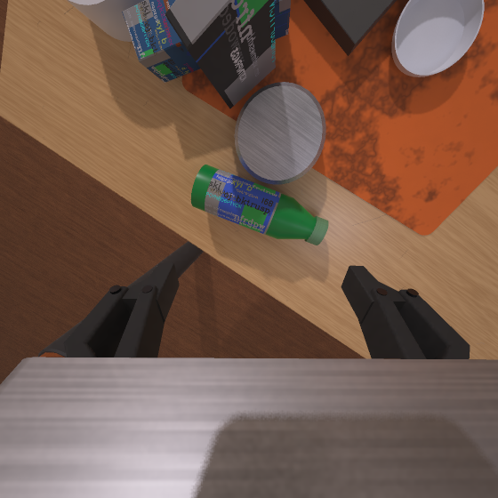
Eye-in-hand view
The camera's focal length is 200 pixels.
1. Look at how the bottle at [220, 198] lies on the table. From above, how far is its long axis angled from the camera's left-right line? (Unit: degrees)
20
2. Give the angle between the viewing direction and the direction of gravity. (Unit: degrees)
22
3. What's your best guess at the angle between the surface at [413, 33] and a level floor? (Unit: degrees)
0
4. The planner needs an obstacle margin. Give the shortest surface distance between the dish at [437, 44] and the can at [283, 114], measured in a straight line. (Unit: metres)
0.072
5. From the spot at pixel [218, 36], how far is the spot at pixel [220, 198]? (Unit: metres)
0.112
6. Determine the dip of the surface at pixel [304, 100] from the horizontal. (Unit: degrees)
1
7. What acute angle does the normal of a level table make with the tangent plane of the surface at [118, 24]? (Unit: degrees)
0
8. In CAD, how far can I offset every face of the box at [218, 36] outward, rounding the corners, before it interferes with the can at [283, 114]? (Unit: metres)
0.014
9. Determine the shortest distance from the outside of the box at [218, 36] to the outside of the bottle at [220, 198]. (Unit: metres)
0.059
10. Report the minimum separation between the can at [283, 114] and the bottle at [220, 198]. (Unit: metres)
0.004
